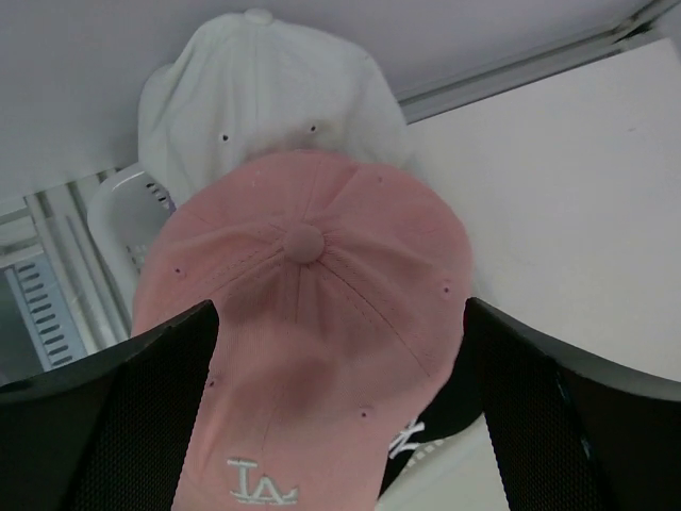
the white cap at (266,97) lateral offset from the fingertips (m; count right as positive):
-0.041
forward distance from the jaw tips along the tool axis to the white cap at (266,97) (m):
0.147
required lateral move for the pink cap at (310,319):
left
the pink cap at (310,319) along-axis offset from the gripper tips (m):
0.010
